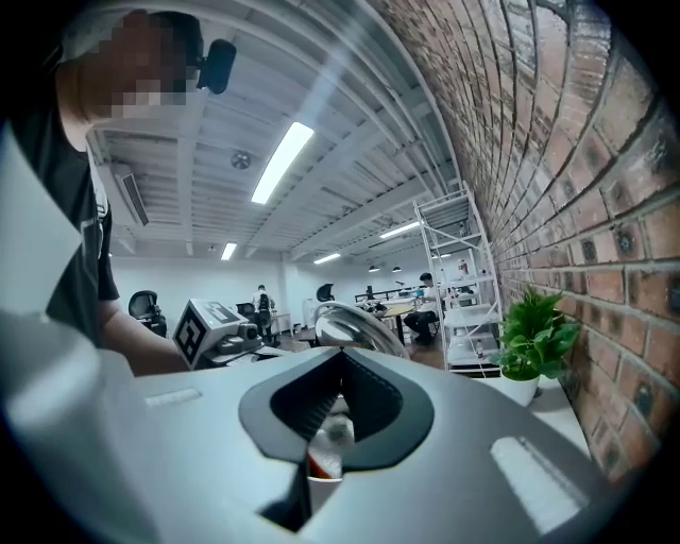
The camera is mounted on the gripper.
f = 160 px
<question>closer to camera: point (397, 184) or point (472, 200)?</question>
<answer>Point (472, 200).</answer>
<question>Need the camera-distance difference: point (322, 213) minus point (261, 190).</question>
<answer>About 1.87 m.</answer>
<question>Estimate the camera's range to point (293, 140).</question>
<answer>About 1.08 m.</answer>
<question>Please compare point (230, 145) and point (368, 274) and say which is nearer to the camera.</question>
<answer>Point (230, 145).</answer>
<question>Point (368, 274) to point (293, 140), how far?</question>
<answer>About 4.01 m.</answer>
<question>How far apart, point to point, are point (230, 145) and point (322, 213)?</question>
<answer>About 2.27 m.</answer>
